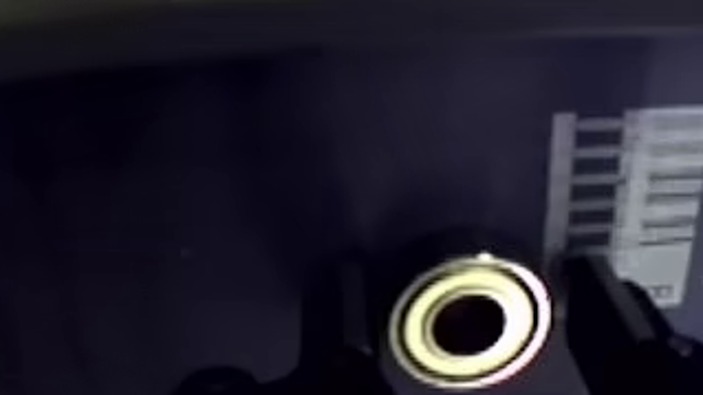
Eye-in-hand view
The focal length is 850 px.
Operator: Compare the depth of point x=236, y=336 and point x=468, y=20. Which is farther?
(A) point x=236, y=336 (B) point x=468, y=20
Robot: A
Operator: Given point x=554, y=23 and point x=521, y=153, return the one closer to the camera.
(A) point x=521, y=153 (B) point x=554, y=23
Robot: B
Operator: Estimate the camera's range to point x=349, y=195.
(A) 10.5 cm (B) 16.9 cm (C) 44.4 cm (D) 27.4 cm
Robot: B
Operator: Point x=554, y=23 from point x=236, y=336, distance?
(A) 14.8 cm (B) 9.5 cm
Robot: B
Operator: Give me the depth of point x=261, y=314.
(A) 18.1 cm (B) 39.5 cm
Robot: A
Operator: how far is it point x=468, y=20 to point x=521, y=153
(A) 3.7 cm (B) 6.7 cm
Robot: A
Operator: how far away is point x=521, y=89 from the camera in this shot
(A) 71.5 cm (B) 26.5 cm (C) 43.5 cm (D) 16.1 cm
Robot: D
